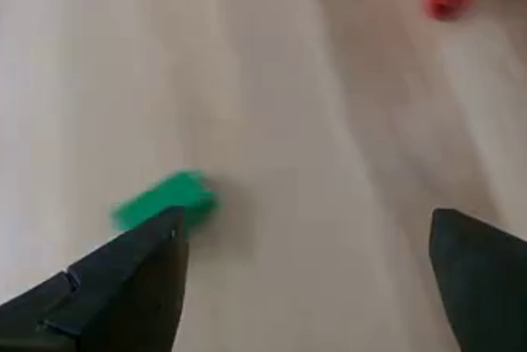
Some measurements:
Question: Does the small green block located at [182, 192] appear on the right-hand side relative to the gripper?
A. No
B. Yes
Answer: A

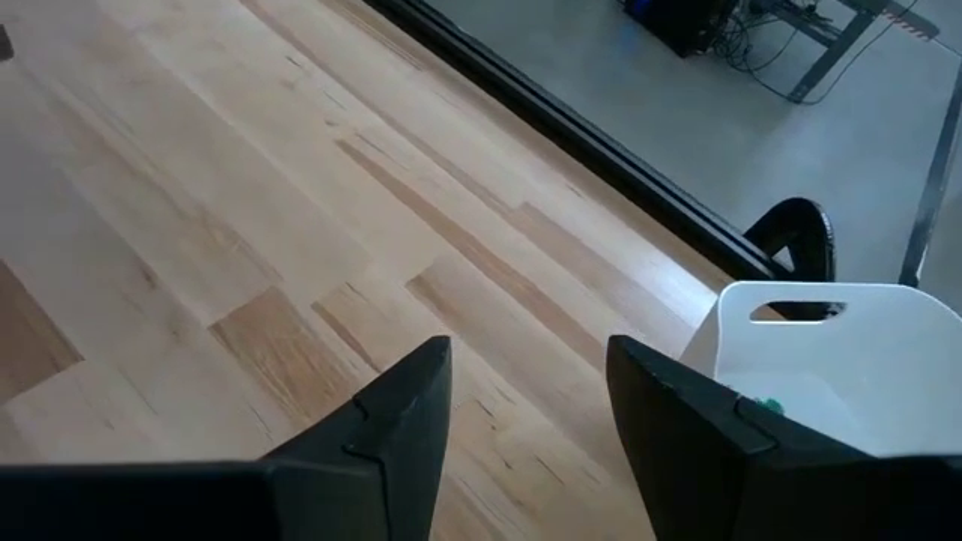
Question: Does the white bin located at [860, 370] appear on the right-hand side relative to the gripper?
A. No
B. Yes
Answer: B

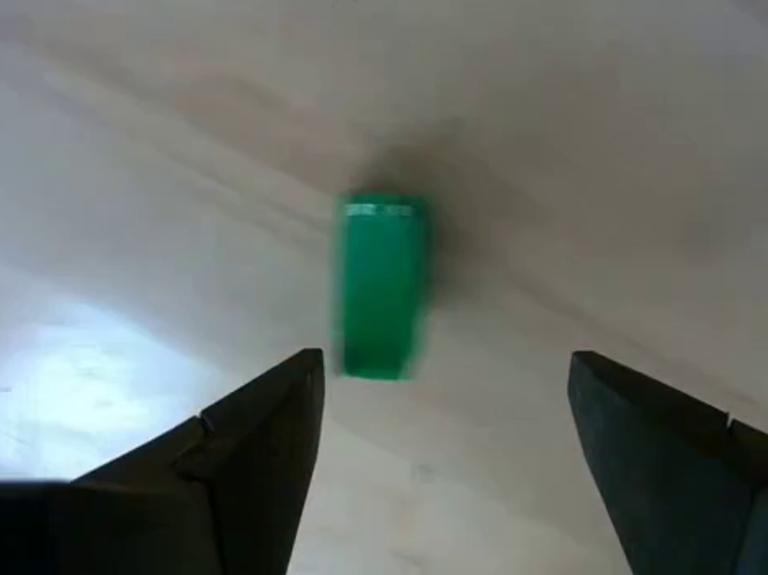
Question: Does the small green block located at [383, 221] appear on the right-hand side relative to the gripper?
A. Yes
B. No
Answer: B

